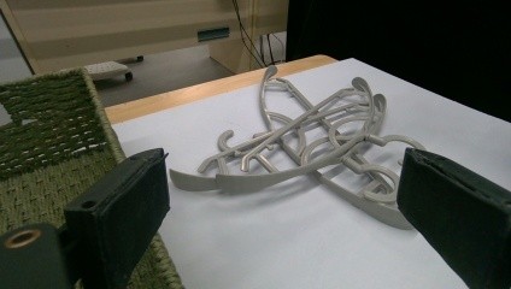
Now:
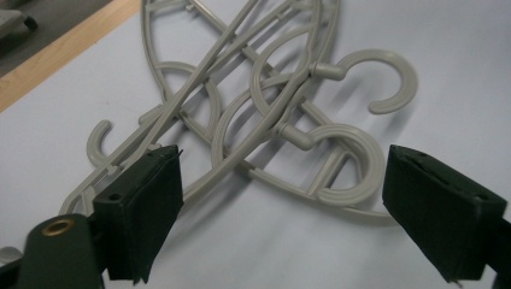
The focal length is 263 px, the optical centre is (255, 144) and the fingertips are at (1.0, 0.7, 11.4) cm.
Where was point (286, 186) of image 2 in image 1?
[343, 189]
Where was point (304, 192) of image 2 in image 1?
[353, 195]
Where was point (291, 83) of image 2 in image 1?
[352, 140]
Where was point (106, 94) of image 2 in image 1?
[231, 118]
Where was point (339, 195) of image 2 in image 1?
[376, 196]
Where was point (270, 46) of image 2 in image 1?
[339, 121]
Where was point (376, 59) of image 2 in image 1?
[405, 141]
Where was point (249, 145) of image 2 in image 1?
[325, 161]
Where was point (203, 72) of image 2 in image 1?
[297, 123]
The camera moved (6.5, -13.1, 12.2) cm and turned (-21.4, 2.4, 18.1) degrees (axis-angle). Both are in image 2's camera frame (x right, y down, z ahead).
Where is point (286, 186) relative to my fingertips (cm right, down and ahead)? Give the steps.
Match in image 1: (343, 189)
Lens distortion: small
Corrected for the turn = (343, 189) rotated by (21.4, -2.4, -18.1) degrees = (327, 63)
Disparity in y = 63 - 186 = -123 px
Pixels from centre = 63 - 144 = -81 px
Depth = (focal length * move down - pixels from centre * move ahead) / disparity = (263 * (-13.1) - (-81) * 12.2) / (-123) = (-3445.3 - (-988.2)) / (-123) = -2457.1 / (-123) = 20.0 cm
Right of the camera = (x - centre x) * depth / focal length = (286 - 255) * 20.0 / 263 = 2.4 cm
Down from the camera = (y - centre y) * depth / focal length = (186 - 144) * 20.0 / 263 = 3.2 cm
Offset = (right, down, depth) - fingertips = (2.4, 3.2, 20.0) - (1.0, 0.7, 11.4) = (1.4, 2.5, 8.6) cm
Is that point where the fingertips would close? no
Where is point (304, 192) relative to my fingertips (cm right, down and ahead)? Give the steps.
Match in image 1: (353, 195)
Lens distortion: small
Corrected for the turn = (353, 195) rotated by (21.4, -2.4, -18.1) degrees = (338, 66)
Disparity in y = 66 - 192 = -126 px
Pixels from centre = 66 - 144 = -78 px
Depth = (focal length * move down - pixels from centre * move ahead) / disparity = (263 * (-13.1) - (-78) * 12.2) / (-126) = (-3445.3 - (-951.6)) / (-126) = -2493.7 / (-126) = 19.8 cm
Right of the camera = (x - centre x) * depth / focal length = (304 - 255) * 19.8 / 263 = 3.7 cm
Down from the camera = (y - centre y) * depth / focal length = (192 - 144) * 19.8 / 263 = 3.6 cm
Offset = (right, down, depth) - fingertips = (3.7, 3.6, 19.8) - (1.0, 0.7, 11.4) = (2.7, 2.9, 8.4) cm
Is that point where the fingertips would close? no
